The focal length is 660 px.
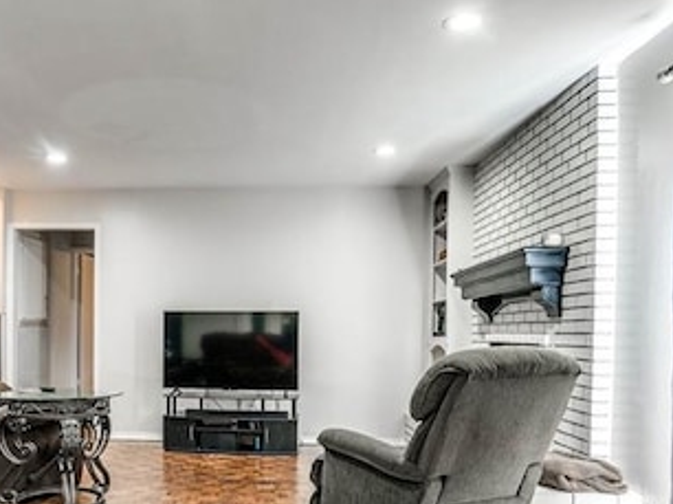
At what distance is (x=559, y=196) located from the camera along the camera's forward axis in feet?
13.4

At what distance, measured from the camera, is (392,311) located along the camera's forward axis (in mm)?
6319

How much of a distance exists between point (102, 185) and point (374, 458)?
4.28 m

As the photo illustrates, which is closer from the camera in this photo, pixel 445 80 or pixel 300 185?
pixel 445 80

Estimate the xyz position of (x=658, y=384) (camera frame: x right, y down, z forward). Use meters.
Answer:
(1.41, 0.62, 3.22)

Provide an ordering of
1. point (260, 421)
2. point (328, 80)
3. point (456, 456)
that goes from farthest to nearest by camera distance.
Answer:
point (260, 421) > point (328, 80) > point (456, 456)

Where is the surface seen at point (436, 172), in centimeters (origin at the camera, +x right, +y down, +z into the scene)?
(80, -64, 601)

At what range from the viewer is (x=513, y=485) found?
2.99 metres

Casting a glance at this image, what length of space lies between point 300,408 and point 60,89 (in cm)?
365

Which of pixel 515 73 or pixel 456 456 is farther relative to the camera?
pixel 515 73

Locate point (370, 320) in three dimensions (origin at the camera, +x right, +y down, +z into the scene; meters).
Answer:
(0.28, 0.66, 6.28)

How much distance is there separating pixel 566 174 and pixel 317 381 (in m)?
3.02

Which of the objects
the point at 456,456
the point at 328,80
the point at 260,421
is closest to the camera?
the point at 456,456

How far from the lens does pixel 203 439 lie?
215 inches

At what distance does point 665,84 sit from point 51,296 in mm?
5946

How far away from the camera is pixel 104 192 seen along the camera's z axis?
20.3ft

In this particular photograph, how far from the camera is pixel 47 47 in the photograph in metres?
3.02

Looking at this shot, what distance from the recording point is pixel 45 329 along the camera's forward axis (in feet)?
22.0

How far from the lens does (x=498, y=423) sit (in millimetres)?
2716

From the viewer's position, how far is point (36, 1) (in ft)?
8.54

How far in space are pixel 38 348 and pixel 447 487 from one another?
17.1 ft

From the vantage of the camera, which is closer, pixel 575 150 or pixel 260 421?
pixel 575 150

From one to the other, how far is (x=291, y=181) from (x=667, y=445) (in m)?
3.79
